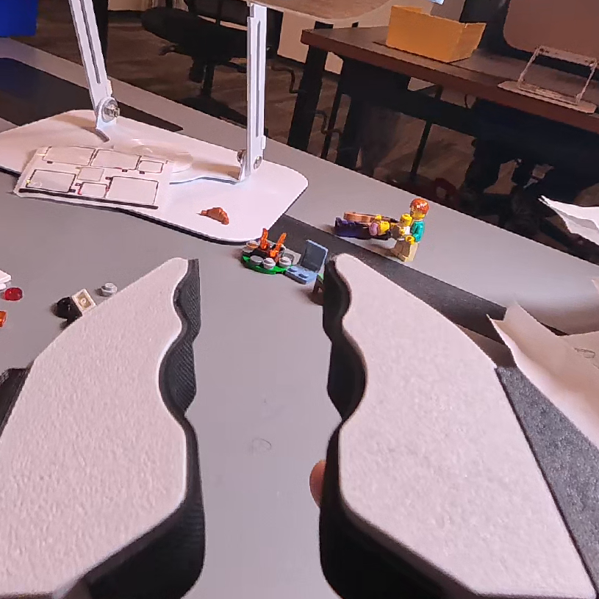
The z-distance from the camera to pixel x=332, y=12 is 319 millimeters.
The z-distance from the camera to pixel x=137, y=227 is 371 millimeters.
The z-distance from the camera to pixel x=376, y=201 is 505 millimeters.
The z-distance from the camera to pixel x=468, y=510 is 73 millimeters.
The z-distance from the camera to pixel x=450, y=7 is 3144 millimeters.
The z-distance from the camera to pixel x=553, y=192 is 2074 millimeters.
